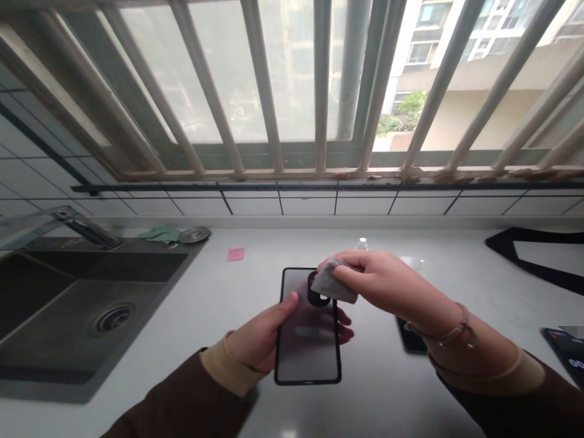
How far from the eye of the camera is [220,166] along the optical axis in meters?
0.490

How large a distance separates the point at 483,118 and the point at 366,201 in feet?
0.967

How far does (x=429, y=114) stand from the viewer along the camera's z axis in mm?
346

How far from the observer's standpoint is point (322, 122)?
0.379 meters

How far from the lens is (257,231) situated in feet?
1.970

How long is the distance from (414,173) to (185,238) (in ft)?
2.099

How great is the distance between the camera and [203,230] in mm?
601

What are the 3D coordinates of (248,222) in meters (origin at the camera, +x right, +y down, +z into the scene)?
(-0.127, 0.014, 0.594)

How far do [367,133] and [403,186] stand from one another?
18.4 cm

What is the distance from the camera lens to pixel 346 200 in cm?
51.3

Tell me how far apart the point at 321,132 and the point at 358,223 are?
321mm

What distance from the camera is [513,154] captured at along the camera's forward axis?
0.384m

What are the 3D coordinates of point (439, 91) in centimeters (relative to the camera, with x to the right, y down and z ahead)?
(25.2, -29.0, 31.8)

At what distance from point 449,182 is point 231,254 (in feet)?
1.903

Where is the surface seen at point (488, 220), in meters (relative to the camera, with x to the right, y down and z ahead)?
(0.533, 0.007, 0.494)

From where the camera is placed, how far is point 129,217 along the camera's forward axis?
2.071 ft

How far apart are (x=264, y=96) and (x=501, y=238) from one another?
27.85 inches

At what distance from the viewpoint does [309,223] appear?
1.864 feet
